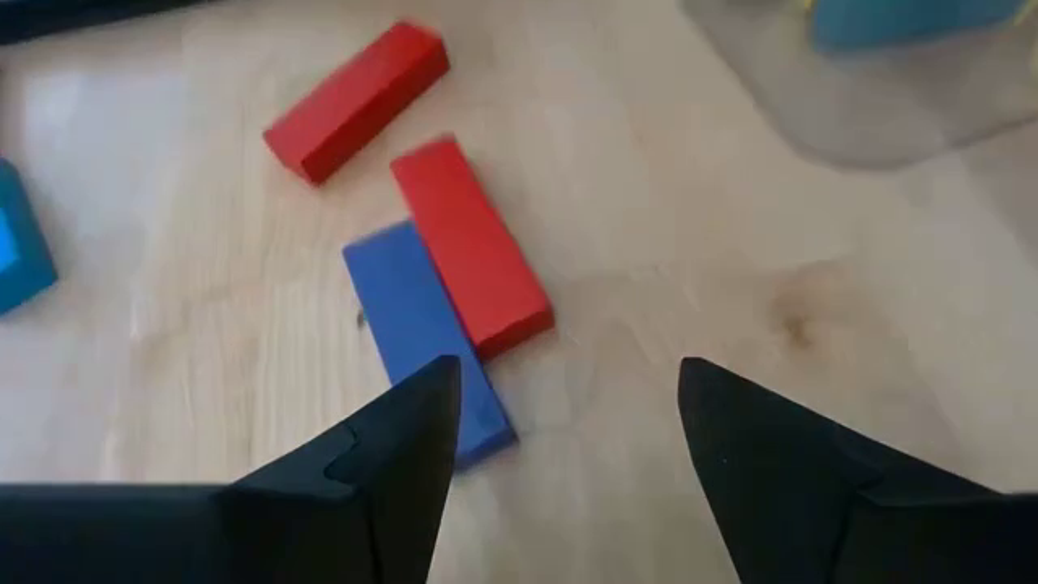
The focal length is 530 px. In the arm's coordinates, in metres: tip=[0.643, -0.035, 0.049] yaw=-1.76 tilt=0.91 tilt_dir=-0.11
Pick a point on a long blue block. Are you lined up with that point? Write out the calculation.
Long blue block: pixel (409, 310)
Going straight down, the gripper lands at: (577, 443)
Gap right in the image ~ -0.047 m
Gap up in the image ~ 0.036 m
Image right, in the arm's axes = (cos(yaw), sin(yaw)) = (cos(-1.76), sin(-1.76)) = (-0.188, -0.982)
Image up, in the arm's axes = (-sin(yaw), cos(yaw)) = (0.982, -0.188)
Move = gap right * image right + gap up * image up = -0.047 * (-0.188, -0.982) + 0.036 * (0.982, -0.188) = (0.044, 0.039) m
Target = tip + move = (0.643, -0.035) + (0.044, 0.039) = (0.687, 0.004) m
Length of the move = sqrt(0.044**2 + 0.039**2) = 0.059 m
Lined up (within 0.02 m)? 0.059 >= 0.02, so no
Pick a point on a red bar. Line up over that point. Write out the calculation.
Red bar: pixel (341, 115)
Going straight down, the gripper lands at: (577, 443)
Gap right in the image ~ -0.079 m
Gap up in the image ~ 0.115 m
Image right, in the arm's axes = (cos(yaw), sin(yaw)) = (cos(-1.76), sin(-1.76)) = (-0.188, -0.982)
Image up, in the arm's axes = (-sin(yaw), cos(yaw)) = (0.982, -0.188)
Move = gap right * image right + gap up * image up = -0.079 * (-0.188, -0.982) + 0.115 * (0.982, -0.188) = (0.128, 0.056) m
Target = tip + move = (0.643, -0.035) + (0.128, 0.056) = (0.771, 0.021) m
Length of the move = sqrt(0.128**2 + 0.056**2) = 0.140 m
Lined up before moving (within 0.02 m)? 0.140 >= 0.02, so no
